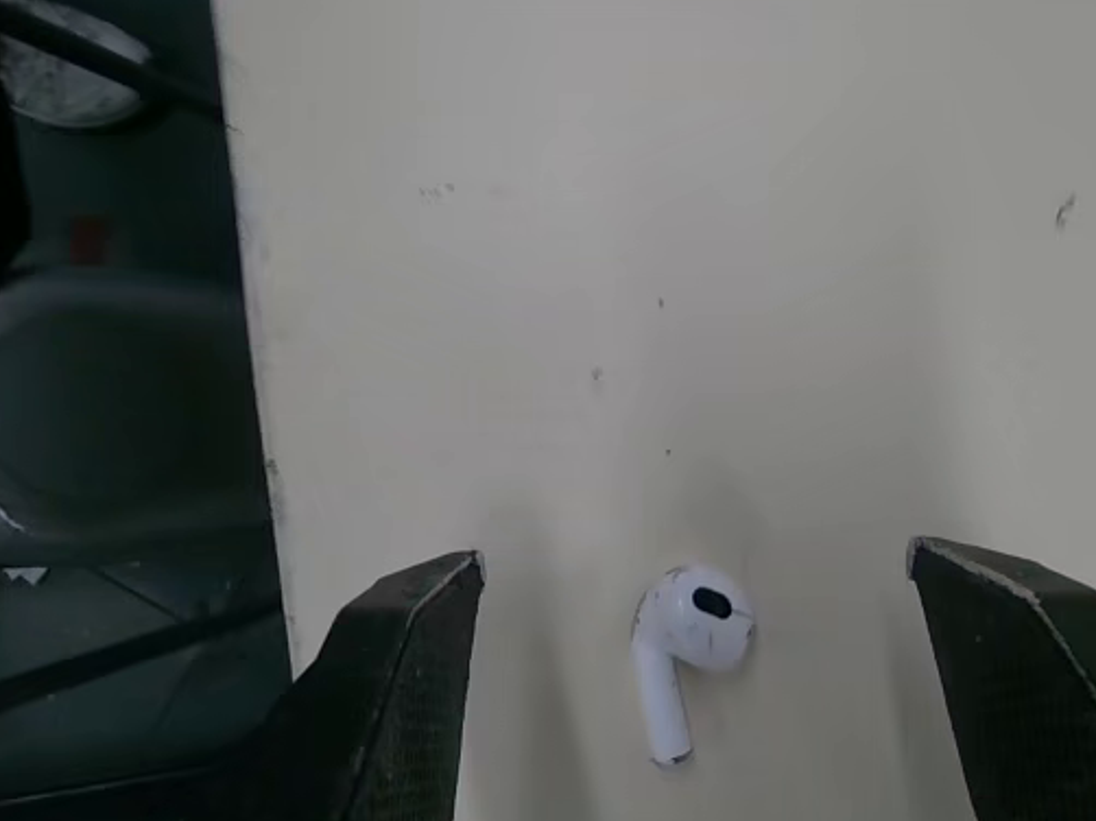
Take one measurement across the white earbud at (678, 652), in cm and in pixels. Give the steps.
Real span ≈ 2.5 cm
Edge pixels: (644, 717), (722, 572)
Span in the image = √((722 − 644)² + (717 − 572)²) = 165 px
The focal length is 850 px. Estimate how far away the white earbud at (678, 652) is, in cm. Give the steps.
Depth = focal length × real span / span in the image = 850 × 2.5 / 165 = 12.9 cm
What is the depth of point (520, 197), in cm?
12.9
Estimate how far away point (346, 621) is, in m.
0.076
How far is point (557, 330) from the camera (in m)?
0.130
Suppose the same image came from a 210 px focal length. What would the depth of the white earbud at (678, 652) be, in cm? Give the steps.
Depth = focal length × real span / span in the image = 210 × 2.5 / 165 = 3.2 cm
